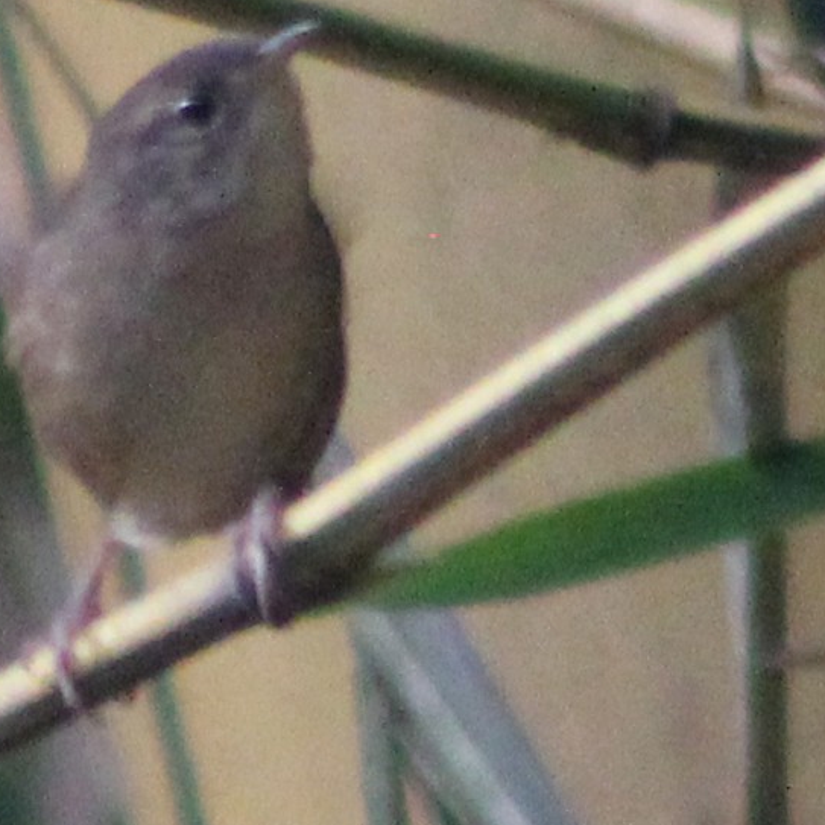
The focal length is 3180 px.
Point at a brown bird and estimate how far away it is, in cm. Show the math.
Pixel: (189, 313)
Opposite edges: (73, 702), (221, 40)
Size in the image = √((221 - 73)² + (702 - 40)²) = 678 px
True size ≈ 8.7 cm
Depth = focal length × true size / size in the image = 3180 × 8.7 / 678 = 40.8 cm
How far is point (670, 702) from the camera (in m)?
0.387
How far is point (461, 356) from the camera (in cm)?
40.3
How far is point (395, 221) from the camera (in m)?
0.413
